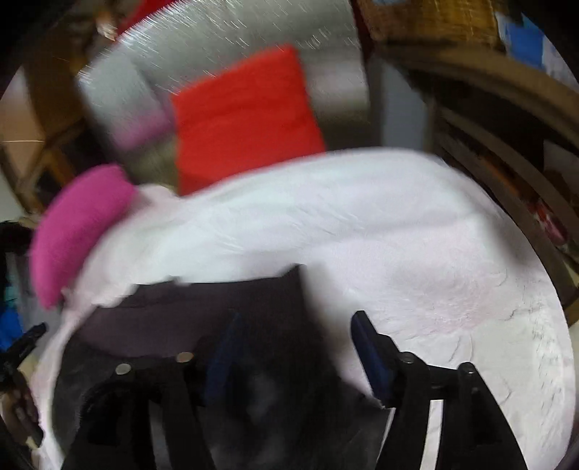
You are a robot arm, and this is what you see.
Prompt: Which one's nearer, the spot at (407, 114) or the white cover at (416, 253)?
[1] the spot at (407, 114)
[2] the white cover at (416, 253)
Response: 2

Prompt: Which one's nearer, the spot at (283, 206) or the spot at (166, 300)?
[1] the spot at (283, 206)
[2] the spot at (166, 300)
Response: 2

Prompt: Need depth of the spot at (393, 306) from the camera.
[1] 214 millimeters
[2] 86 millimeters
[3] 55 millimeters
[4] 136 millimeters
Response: 1

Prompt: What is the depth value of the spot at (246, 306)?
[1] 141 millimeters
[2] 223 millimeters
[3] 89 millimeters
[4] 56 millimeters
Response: 2

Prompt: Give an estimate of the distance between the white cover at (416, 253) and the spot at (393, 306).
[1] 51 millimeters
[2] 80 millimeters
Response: 2

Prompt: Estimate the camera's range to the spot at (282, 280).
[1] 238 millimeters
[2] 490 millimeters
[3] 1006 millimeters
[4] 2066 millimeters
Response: 1

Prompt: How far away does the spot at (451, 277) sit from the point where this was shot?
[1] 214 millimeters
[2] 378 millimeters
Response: 1

